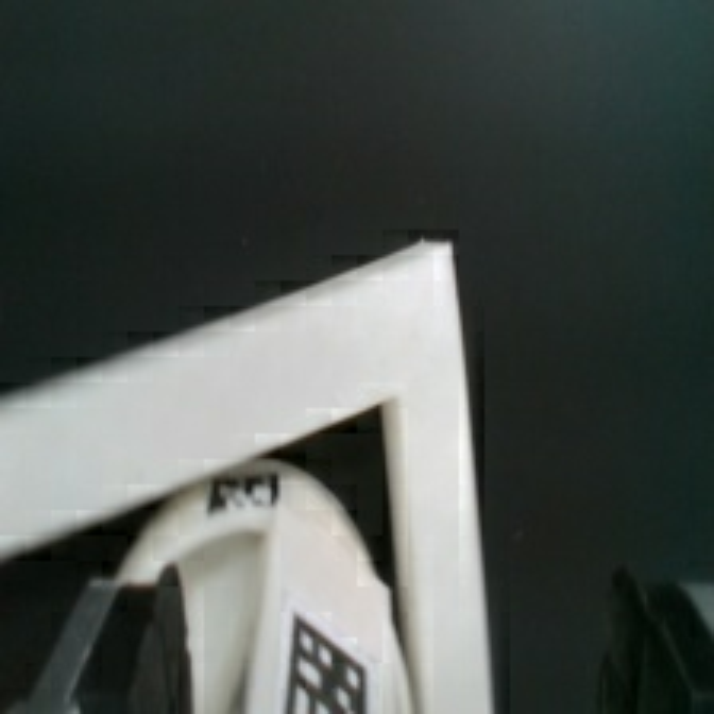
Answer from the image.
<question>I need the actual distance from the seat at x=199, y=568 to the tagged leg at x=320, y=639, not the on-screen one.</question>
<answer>2.1 in</answer>
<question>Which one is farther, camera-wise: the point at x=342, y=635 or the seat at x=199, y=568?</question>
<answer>the seat at x=199, y=568</answer>
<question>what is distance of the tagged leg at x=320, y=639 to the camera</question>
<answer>4.7 in</answer>
